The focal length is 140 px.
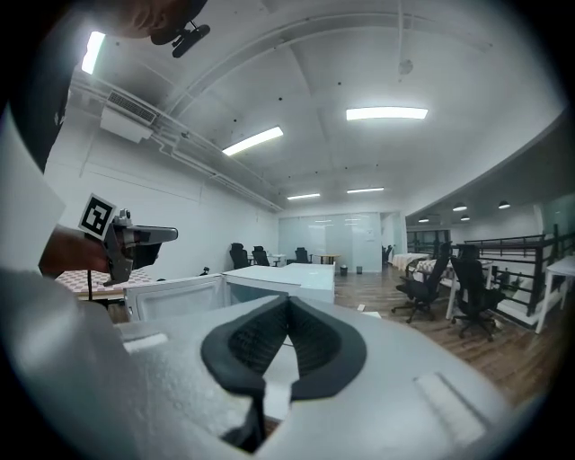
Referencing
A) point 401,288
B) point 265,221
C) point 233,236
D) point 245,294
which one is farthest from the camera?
point 265,221

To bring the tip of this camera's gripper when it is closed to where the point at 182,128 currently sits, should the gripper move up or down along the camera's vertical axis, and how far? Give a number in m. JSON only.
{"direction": "up", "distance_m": 2.148}

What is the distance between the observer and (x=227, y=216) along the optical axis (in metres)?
4.196

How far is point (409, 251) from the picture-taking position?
4.716 metres

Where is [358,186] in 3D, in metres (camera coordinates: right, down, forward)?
(3.055, -1.874, 5.388)

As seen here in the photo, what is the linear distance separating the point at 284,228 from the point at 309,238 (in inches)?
55.99

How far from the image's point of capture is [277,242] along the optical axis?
7008 mm

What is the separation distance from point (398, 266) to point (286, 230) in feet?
16.485

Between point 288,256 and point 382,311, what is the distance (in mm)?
5023

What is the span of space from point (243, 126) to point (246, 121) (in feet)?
0.544

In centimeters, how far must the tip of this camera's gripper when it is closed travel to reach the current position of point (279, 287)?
38.8

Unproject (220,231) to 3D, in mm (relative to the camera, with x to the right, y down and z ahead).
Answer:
(-2061, 62, 3897)

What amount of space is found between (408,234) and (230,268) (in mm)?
7233

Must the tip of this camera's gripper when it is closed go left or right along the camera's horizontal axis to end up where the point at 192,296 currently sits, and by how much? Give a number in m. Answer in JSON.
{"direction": "left", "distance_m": 0.353}

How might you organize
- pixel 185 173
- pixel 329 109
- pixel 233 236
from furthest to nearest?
pixel 233 236 → pixel 185 173 → pixel 329 109

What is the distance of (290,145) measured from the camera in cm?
357.3

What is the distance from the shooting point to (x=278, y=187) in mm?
6309

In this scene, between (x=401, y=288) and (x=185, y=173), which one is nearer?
(x=401, y=288)

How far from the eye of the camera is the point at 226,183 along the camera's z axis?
3625mm

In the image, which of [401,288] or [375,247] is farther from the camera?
[375,247]

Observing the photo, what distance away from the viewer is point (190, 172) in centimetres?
295.1

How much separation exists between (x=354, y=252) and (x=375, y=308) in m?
3.653

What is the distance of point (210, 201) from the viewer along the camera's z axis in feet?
11.821

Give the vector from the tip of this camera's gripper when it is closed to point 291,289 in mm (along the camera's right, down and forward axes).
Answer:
(19, 156, 339)

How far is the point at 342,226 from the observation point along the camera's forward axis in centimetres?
576.0

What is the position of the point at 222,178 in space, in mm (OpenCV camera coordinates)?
(-1794, -1397, 3372)

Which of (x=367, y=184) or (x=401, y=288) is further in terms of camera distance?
(x=367, y=184)
